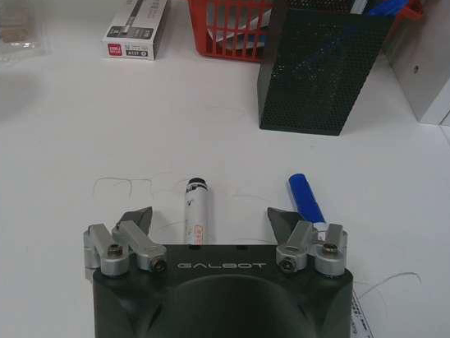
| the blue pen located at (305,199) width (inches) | 0.6 |
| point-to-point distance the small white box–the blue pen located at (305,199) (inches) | 10.7 |
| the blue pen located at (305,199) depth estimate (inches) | 8.8 |
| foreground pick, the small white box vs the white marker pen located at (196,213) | white marker pen |
